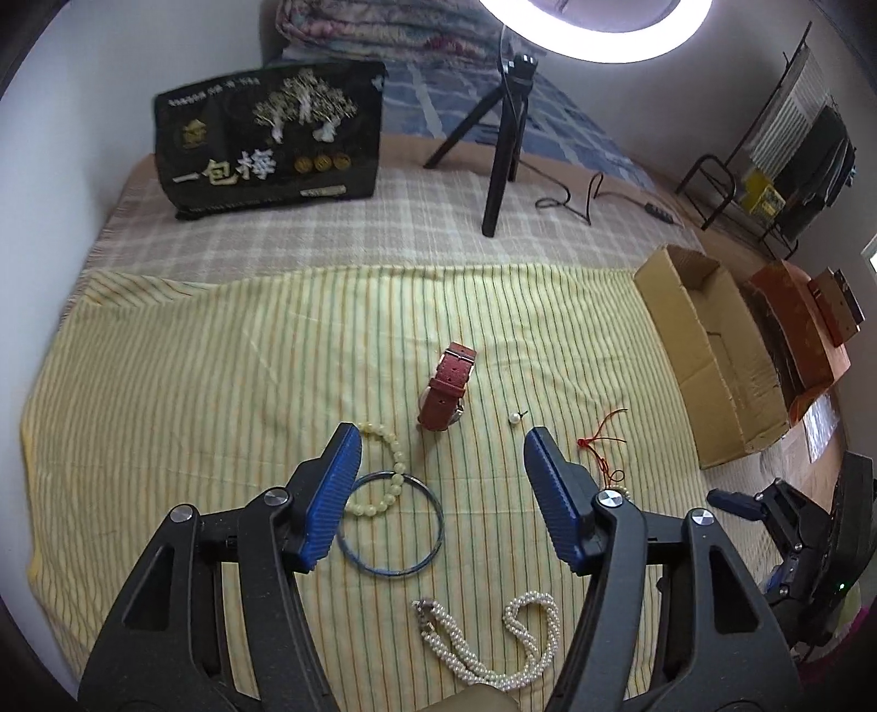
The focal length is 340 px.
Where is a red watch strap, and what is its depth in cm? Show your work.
Position in the image: (445, 389)
Edge pixels: (432, 430), (461, 345)
Span in the image = √((461 − 432)² + (430 − 345)²) = 90 px
Real span ≈ 5.6 cm
Distance = focal length × real span ÷ span in the image = 340 × 5.6 ÷ 90 = 21.2 cm
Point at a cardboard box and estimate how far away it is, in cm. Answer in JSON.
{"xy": [689, 315], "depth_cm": 27.7}
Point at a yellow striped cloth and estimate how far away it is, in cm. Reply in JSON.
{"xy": [171, 394], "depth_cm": 18.9}
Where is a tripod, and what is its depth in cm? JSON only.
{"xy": [522, 68], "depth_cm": 24.1}
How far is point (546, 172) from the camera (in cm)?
45.5
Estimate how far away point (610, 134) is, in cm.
143.0
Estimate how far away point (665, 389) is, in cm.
29.3
